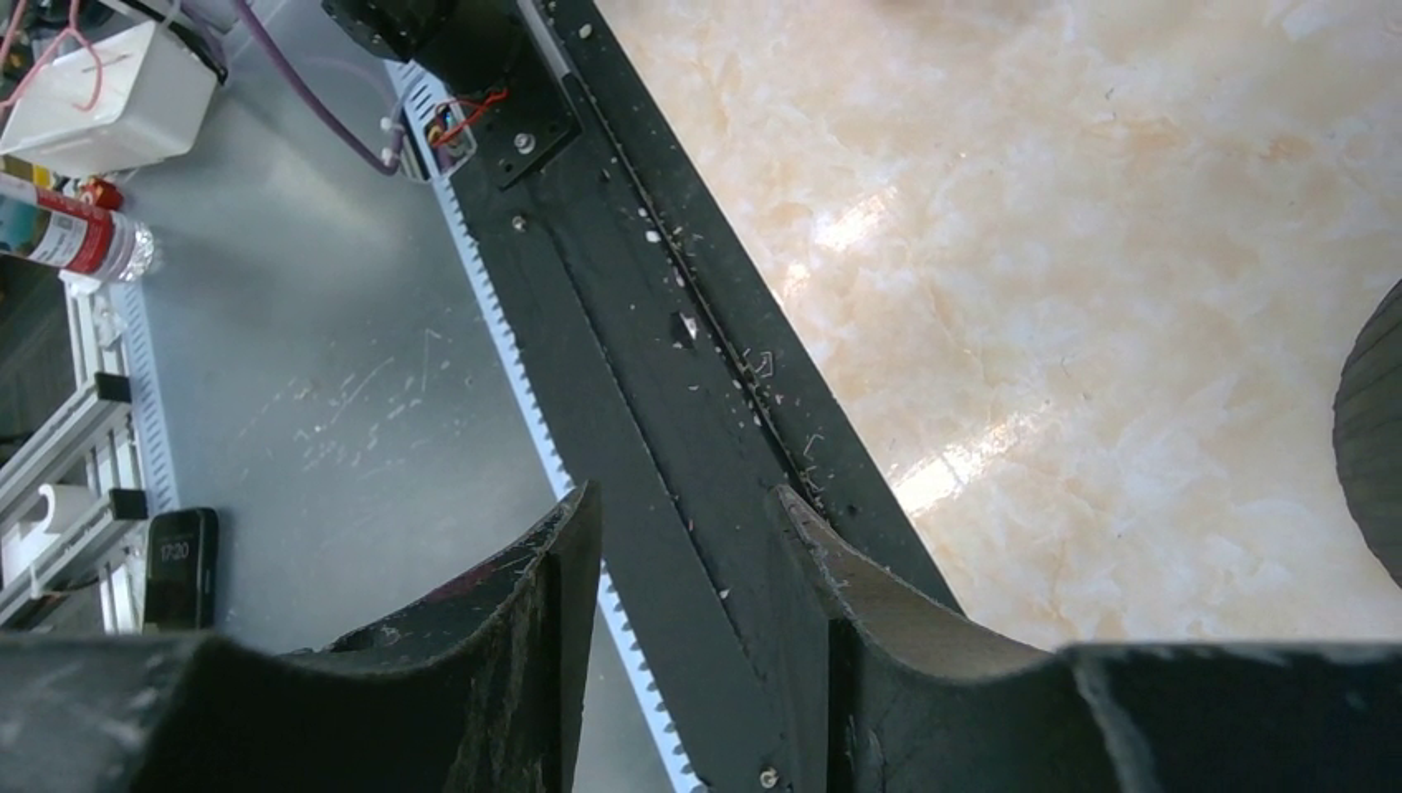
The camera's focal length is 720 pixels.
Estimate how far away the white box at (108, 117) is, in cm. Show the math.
True span ≈ 11.3 cm
Endpoints: (81, 50), (129, 167)
Span in the image = √((129 - 81)² + (167 - 50)²) = 126 px
Distance = focal length · true span / span in the image = 720 · 11.3 / 126 = 64.6 cm
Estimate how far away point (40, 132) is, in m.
0.691
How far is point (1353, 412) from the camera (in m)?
0.244
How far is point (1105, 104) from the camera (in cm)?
31.8
